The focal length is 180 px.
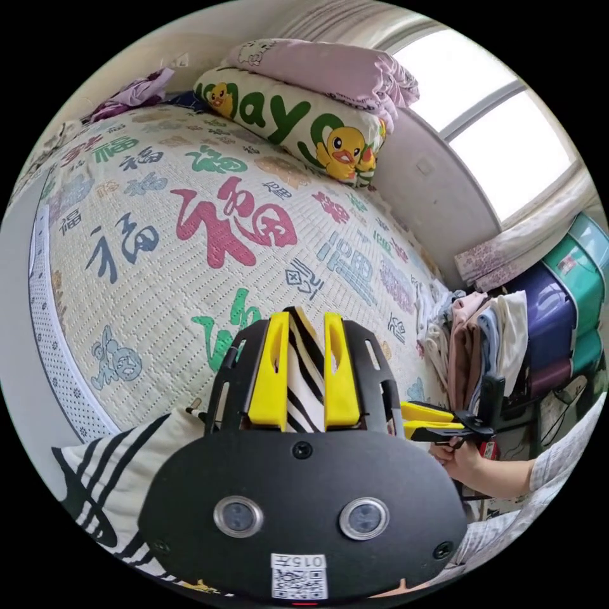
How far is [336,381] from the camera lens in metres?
0.075

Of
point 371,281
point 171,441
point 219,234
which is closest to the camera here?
point 171,441

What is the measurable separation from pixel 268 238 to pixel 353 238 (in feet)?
0.874

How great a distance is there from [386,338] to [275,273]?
0.261m

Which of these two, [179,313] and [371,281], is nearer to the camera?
[179,313]

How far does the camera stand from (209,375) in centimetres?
16.6

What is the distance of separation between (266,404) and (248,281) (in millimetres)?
197

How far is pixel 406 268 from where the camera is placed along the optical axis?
2.022 feet

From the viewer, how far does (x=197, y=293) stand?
19.2 cm

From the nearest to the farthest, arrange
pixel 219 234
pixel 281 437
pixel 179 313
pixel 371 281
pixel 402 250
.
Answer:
pixel 281 437
pixel 179 313
pixel 219 234
pixel 371 281
pixel 402 250

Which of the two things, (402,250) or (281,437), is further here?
(402,250)

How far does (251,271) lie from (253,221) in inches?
4.38

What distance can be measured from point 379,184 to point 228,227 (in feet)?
3.612

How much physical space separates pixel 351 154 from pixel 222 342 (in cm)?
69.0

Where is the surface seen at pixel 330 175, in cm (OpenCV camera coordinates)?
(9.6, -55.6, 59.9)

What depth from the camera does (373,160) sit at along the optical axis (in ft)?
1.798

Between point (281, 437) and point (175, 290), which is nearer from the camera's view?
point (281, 437)

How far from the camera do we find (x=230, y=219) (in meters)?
0.261

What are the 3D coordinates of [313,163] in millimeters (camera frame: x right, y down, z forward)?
(22, -568, 542)

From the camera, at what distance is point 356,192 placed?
717mm

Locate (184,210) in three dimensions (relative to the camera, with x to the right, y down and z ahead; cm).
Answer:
(-20.0, -16.4, 21.9)

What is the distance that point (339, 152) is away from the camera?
1.514 feet

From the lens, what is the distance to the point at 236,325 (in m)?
0.203
